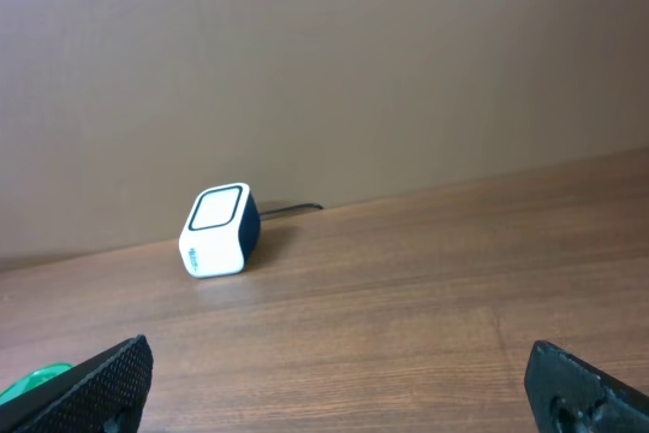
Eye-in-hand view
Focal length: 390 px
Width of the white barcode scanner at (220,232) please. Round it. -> about 11 cm
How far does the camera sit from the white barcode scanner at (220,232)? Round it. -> about 51 cm
